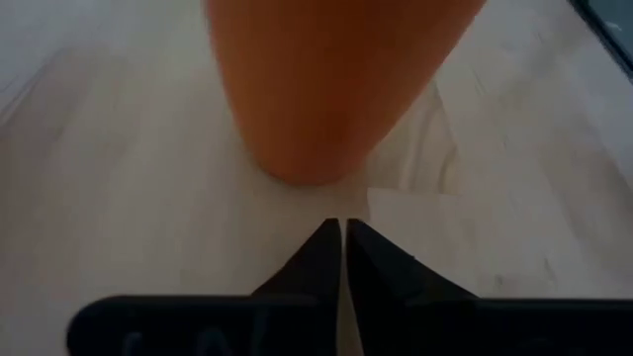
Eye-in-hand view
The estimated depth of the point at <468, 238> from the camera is 12.8 cm.
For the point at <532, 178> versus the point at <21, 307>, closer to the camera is the point at <21, 307>.
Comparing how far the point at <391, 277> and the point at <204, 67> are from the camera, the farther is the point at <204, 67>.
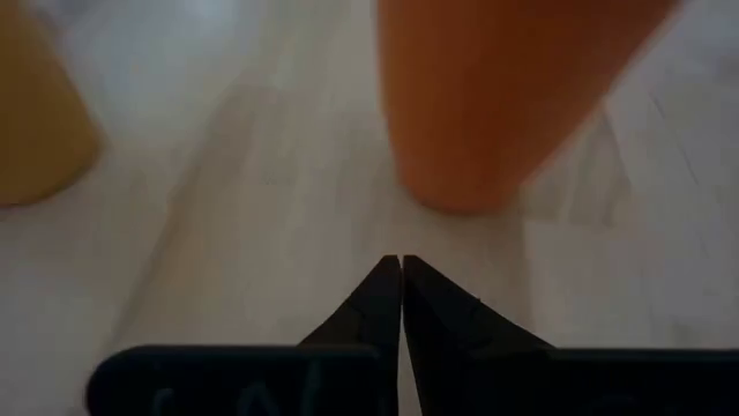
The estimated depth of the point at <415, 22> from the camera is 8.9 cm.
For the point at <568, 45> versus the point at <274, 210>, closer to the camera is the point at <568, 45>.
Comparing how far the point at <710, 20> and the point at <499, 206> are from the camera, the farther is the point at <710, 20>.
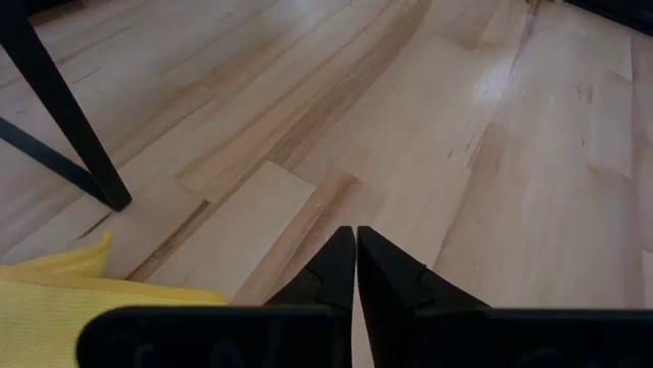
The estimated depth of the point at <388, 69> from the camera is 33.3 cm.
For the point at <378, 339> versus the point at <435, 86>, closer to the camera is the point at <378, 339>.
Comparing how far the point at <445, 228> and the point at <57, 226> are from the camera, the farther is the point at <445, 228>.
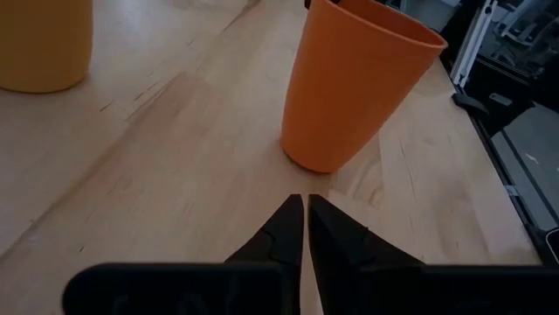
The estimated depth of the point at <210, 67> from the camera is 25.2 cm.
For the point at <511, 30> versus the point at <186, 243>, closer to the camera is the point at <186, 243>.
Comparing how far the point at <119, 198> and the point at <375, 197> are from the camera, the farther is the point at <375, 197>.
